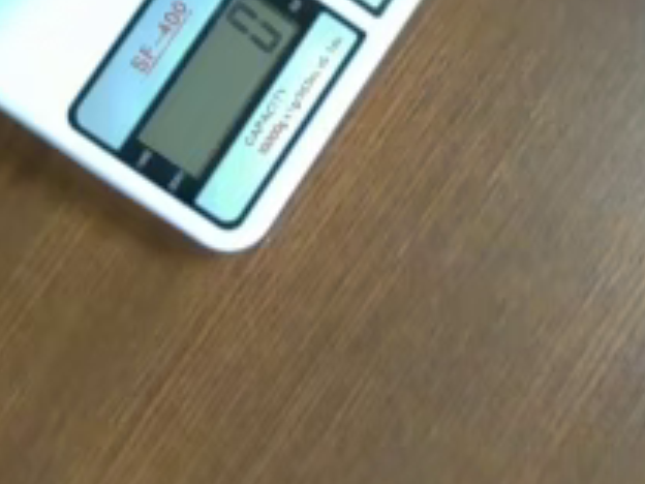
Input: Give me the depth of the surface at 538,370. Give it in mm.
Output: About 296 mm.
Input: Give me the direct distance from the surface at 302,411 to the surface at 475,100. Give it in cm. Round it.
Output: About 10 cm.
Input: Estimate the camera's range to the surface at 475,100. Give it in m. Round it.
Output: About 0.30 m.
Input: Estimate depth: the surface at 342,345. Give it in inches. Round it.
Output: About 11 in.
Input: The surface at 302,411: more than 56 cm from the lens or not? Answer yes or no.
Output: No.
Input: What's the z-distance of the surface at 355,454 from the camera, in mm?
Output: About 289 mm.
